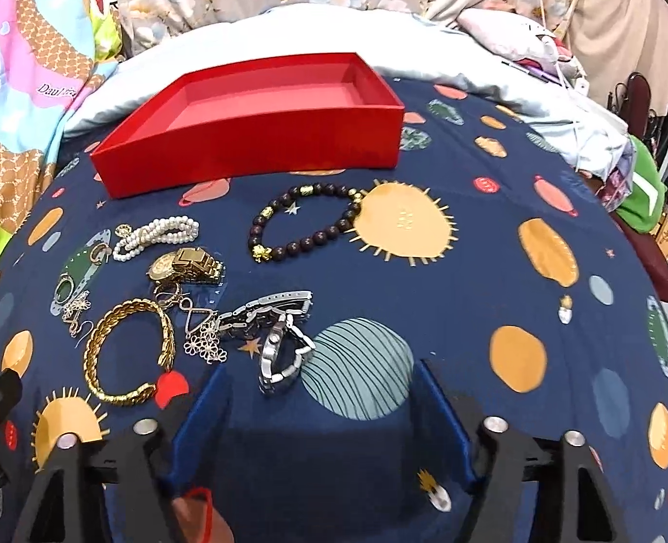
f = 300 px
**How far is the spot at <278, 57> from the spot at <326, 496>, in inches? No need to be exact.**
17 in.

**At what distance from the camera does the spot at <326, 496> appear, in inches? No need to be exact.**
4 in.

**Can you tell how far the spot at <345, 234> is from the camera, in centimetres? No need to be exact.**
18 cm.

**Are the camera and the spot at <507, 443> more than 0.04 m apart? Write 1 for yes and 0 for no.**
1

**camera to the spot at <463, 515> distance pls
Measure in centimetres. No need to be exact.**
8 cm.

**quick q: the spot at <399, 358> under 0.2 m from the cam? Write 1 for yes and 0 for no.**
1

